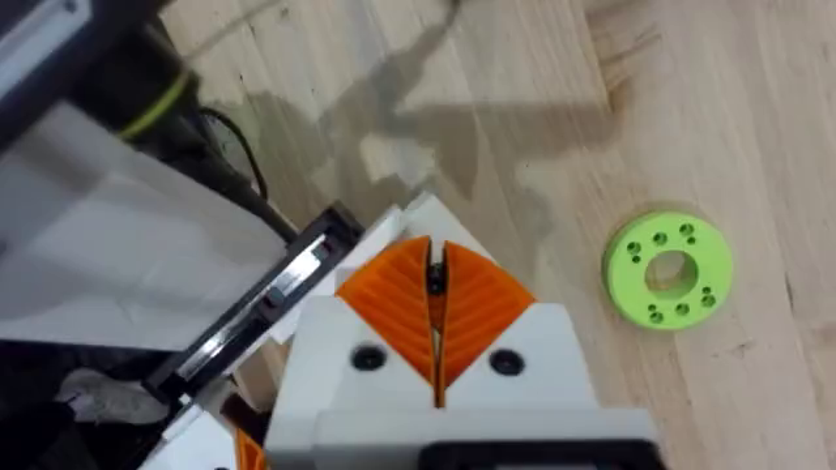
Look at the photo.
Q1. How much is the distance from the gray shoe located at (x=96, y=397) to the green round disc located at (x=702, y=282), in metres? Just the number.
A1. 1.517

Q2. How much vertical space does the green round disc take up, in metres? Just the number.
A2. 0.021

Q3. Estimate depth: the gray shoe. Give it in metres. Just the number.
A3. 1.304

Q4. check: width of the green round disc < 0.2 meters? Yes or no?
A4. yes

